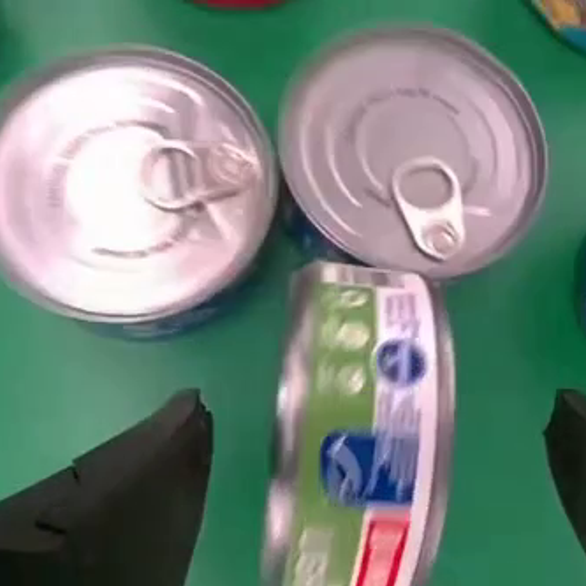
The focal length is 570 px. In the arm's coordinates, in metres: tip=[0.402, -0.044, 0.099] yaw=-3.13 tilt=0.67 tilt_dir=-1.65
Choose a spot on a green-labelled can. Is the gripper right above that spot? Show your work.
Green-labelled can: pixel (359, 461)
Spot straight below the gripper: (375, 425)
Offset right in the picture ~ -0.003 m
Offset up in the picture ~ -0.007 m
Picture right, in the arm's axes = (cos(yaw), sin(yaw)) = (cos(-3.13), sin(-3.13)) = (-1.000, -0.012)
Picture up, in the arm's axes = (-sin(yaw), cos(yaw)) = (0.012, -1.000)
Move = offset right * picture right + offset up * picture up = -0.003 * (-1.000, -0.012) + (-0.007) * (0.012, -1.000) = (0.003, 0.007) m
New position = tip + move = (0.402, -0.044) + (0.003, 0.007) = (0.405, -0.037) m
Length of the move = sqrt(0.003**2 + 0.007**2) = 0.008 m
Lined up (within 0.02 m)? 0.008 < 0.02, so yes
